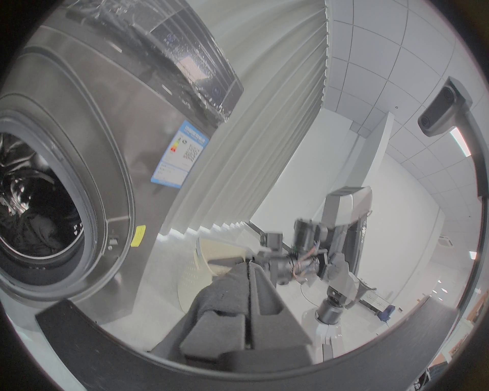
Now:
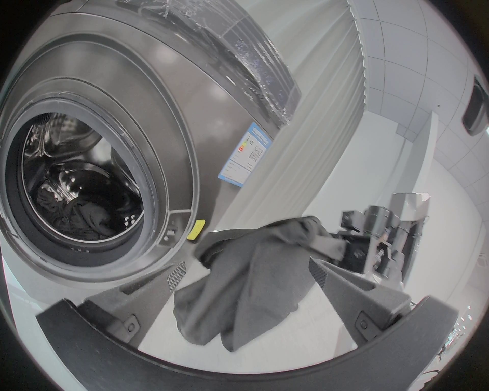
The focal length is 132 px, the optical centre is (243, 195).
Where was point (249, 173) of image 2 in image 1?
[186, 173]
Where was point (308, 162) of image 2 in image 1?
[262, 155]
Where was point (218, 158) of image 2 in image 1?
[149, 161]
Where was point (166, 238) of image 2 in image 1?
[110, 248]
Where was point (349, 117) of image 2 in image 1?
[304, 114]
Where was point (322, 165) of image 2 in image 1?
[276, 158]
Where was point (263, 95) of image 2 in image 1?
[194, 92]
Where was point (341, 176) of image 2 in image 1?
[295, 168]
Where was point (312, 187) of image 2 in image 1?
[267, 179]
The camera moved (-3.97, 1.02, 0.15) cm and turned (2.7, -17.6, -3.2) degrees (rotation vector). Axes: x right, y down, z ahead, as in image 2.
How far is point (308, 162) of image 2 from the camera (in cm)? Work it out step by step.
Match in image 1: (262, 155)
Lens distortion: too large to triangulate
Depth ≈ 127.5 cm
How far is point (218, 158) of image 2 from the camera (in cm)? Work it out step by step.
Match in image 1: (149, 161)
Lens distortion: too large to triangulate
Depth ≈ 19.9 cm
